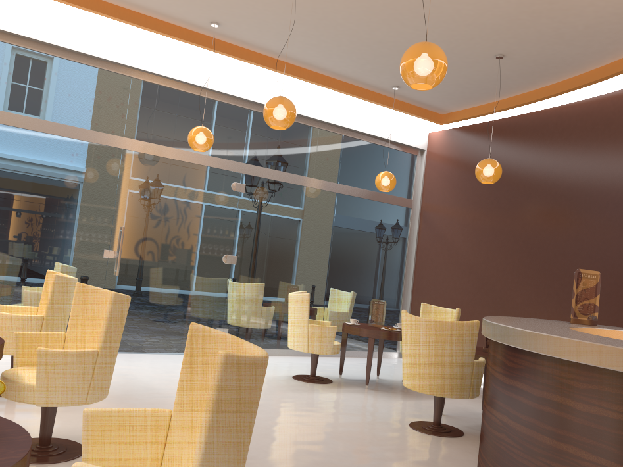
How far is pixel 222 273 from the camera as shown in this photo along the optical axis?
7.89 m

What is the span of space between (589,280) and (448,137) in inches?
212

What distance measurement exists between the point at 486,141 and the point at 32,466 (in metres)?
7.43

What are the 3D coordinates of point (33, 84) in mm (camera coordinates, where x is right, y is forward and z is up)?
(-3150, 6589, 1687)

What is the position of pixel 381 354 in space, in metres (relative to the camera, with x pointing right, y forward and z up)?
(0.90, 7.45, -1.54)

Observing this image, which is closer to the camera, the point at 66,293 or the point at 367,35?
the point at 66,293

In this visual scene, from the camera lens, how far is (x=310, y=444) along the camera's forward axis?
430cm

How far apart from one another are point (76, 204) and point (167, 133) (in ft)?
4.75

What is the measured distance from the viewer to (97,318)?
3893 millimetres

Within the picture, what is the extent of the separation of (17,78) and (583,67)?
21.3ft

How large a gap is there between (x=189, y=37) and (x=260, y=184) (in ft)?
7.11

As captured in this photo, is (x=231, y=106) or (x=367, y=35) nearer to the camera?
(x=367, y=35)

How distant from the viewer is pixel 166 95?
7444 mm

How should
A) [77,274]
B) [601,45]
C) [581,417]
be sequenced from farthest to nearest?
[77,274]
[601,45]
[581,417]

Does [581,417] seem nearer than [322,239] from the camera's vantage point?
Yes

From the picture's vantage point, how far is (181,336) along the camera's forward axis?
7.58 m

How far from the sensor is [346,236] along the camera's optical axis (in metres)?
9.04

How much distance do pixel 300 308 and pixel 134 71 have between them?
3.58 m

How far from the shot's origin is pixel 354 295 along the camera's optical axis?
9127 millimetres

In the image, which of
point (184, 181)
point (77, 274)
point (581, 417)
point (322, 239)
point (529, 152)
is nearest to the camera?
point (581, 417)

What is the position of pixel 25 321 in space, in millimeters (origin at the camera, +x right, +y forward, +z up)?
(-2259, 4578, -693)

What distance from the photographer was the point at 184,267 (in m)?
7.59

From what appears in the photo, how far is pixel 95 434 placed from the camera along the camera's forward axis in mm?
2120
